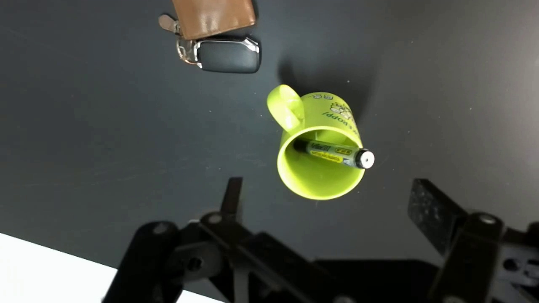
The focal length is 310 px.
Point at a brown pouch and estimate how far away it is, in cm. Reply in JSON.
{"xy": [208, 17], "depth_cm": 31.2}
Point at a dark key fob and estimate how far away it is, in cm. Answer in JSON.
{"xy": [223, 56], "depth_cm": 34.3}
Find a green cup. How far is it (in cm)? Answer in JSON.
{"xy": [313, 117], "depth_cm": 30.1}
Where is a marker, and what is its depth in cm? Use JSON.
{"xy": [356, 157], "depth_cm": 27.4}
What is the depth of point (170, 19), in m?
0.338
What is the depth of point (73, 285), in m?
0.628
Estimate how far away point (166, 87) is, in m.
0.384
